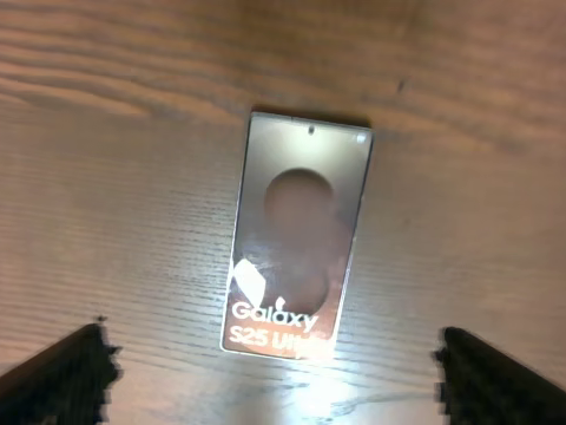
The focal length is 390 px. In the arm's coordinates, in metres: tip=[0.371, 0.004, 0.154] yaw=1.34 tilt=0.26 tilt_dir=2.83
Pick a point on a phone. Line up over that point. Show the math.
Phone: pixel (307, 154)
Where the gripper would land: (278, 218)
Gap right in the picture ≈ 0.018 m
Gap up in the picture ≈ 0.042 m
Picture right, in the arm's axes = (cos(yaw), sin(yaw)) = (cos(1.34), sin(1.34)) = (0.229, 0.973)
Picture up, in the arm's axes = (-sin(yaw), cos(yaw)) = (-0.973, 0.229)
Move = gap right × picture right + gap up × picture up = 0.018 × (0.229, 0.973) + 0.042 × (-0.973, 0.229) = (-0.037, 0.027) m
New position = tip + move = (0.371, 0.004) + (-0.037, 0.027) = (0.334, 0.031) m
Length of the move = √((-0.037)² + 0.027²) = 0.046 m
Already lined up (within 0.02 m)? 0.046 ≥ 0.02, so no
